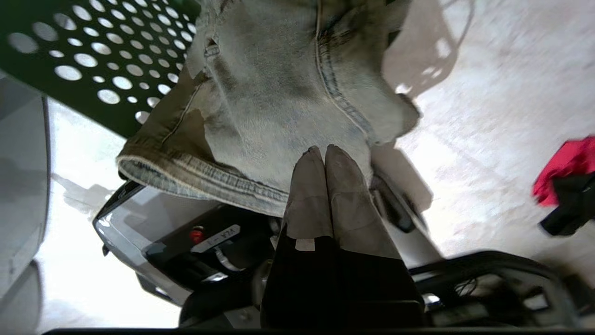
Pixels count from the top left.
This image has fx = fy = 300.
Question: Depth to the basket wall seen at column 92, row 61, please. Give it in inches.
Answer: 13.6 inches

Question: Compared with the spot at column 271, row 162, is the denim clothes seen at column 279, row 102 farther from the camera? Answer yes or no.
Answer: No

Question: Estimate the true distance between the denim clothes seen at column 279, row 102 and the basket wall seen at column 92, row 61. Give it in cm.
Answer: 25.9 centimetres

